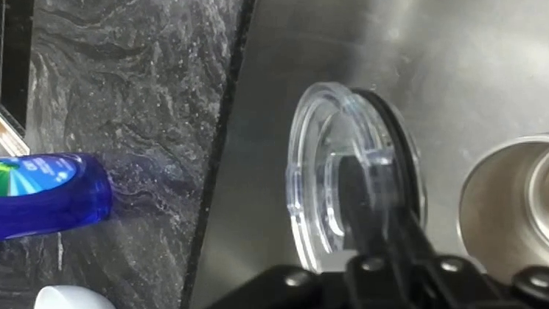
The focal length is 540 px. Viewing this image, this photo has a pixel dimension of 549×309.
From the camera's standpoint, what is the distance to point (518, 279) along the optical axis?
0.12 m

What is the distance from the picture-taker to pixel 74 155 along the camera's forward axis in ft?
1.74

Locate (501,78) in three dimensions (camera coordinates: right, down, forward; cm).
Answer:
(15.9, -5.3, 37.8)

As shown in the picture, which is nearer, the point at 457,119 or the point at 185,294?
the point at 457,119

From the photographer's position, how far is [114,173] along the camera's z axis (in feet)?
1.68

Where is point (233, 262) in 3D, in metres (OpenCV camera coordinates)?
(-0.035, 0.094, 0.465)

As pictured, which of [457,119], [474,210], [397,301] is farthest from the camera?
[457,119]

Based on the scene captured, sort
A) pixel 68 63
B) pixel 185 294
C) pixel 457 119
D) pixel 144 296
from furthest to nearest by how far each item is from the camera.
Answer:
pixel 68 63 > pixel 144 296 > pixel 185 294 > pixel 457 119

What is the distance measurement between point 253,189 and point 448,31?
0.635ft

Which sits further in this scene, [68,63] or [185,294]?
[68,63]

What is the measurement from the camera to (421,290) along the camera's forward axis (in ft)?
0.41

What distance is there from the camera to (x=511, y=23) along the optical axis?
0.37 meters

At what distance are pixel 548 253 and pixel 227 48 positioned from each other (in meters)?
0.25

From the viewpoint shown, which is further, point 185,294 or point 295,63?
point 185,294

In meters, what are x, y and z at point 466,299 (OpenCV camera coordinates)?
(0.040, 0.030, 0.110)

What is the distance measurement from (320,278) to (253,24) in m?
0.28

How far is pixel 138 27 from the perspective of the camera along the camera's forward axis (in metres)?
0.46

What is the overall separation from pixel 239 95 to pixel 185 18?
2.83 inches

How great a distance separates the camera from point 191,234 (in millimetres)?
423

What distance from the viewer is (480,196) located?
30.7 cm

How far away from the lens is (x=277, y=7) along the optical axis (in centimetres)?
37.7

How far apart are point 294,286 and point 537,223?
0.917ft

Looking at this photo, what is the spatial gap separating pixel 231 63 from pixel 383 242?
0.25 metres
